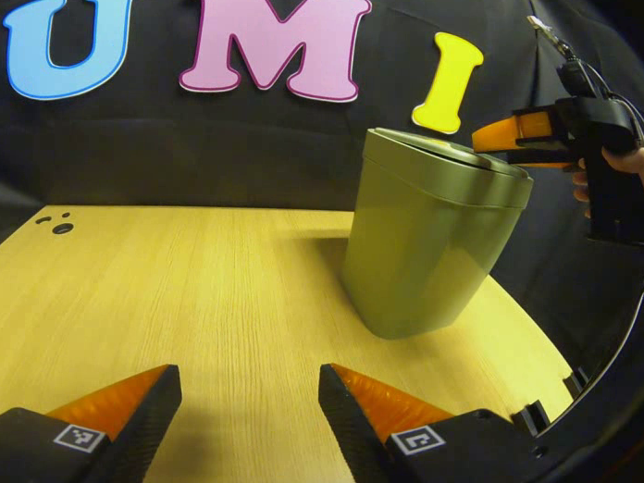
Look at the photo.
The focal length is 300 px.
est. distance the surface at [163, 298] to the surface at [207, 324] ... 9.2cm
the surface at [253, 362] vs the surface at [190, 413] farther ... the surface at [253, 362]
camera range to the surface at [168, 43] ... 38.3cm
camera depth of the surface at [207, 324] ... 38.1cm
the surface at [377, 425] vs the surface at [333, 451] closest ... the surface at [377, 425]
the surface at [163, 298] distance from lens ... 40.2cm
